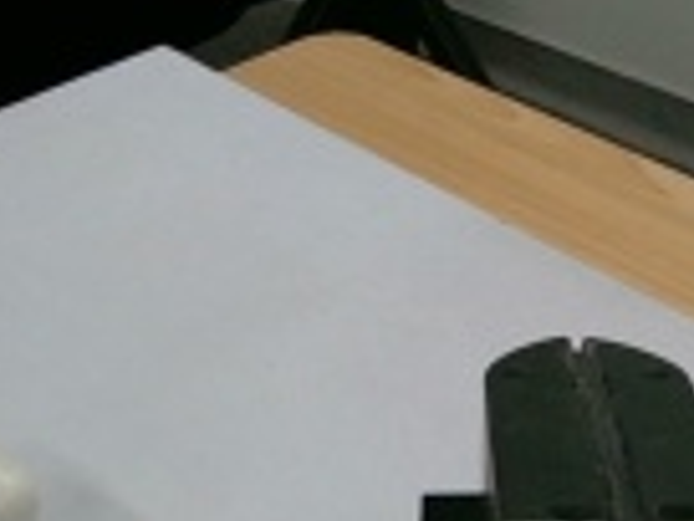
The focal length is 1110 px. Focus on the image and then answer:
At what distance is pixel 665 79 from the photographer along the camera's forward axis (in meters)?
1.518

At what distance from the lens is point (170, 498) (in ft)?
0.955

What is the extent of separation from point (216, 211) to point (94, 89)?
115 millimetres

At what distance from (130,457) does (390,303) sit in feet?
0.308

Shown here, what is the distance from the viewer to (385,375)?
323mm

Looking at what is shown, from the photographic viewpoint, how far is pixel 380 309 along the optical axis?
34.9cm

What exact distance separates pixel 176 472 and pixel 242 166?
0.156 metres

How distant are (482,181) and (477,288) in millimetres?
100

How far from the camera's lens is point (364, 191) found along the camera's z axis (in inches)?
15.93

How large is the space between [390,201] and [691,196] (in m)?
0.121

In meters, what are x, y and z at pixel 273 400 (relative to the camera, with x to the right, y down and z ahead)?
(-0.020, 0.040, 0.318)

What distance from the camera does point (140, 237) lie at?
0.392 m

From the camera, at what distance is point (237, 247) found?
0.383m

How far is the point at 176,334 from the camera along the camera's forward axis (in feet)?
1.138

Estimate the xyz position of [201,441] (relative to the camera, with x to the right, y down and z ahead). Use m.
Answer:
(-0.039, 0.050, 0.308)

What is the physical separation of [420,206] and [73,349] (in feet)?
0.417

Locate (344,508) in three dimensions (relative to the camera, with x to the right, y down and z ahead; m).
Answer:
(0.000, 0.064, 0.283)

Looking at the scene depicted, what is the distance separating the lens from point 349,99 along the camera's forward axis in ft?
1.660
